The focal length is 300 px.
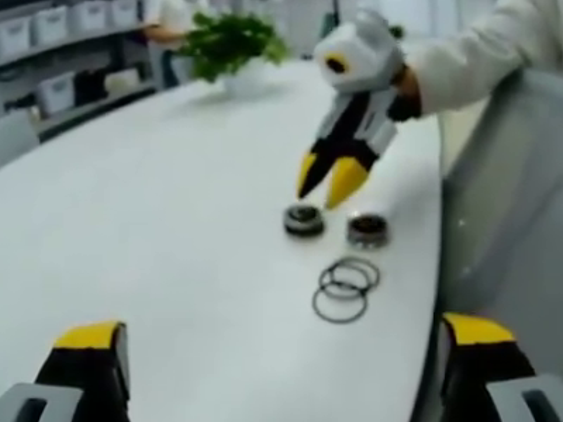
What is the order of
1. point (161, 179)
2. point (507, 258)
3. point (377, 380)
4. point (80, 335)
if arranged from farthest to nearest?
point (161, 179) > point (507, 258) > point (377, 380) > point (80, 335)

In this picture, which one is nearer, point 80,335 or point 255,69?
point 80,335

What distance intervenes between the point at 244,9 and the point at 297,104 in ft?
11.611

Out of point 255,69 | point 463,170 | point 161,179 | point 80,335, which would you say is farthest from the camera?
point 255,69

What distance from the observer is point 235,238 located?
1.036 feet

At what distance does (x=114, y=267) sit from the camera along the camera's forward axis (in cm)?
28.3

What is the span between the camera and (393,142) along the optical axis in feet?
1.637

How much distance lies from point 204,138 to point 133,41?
2.739 m

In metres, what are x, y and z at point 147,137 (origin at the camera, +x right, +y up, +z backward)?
(-0.331, 0.177, -0.666)

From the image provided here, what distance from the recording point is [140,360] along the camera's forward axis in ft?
0.632

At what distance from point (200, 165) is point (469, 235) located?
0.410 meters

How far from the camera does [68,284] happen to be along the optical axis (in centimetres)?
25.9

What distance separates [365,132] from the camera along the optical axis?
26.2cm

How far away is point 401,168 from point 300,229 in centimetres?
21.6

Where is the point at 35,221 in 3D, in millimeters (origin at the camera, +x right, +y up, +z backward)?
(-404, -28, -372)

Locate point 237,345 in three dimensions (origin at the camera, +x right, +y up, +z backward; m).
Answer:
(-0.032, -0.101, -0.207)

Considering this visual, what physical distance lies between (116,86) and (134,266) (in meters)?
2.477

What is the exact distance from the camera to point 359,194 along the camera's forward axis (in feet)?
1.197

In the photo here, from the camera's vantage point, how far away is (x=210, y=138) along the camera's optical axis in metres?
0.598

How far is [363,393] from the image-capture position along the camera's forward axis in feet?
0.544

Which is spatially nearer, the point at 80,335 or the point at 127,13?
the point at 80,335

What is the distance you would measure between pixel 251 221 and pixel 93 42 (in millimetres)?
2935
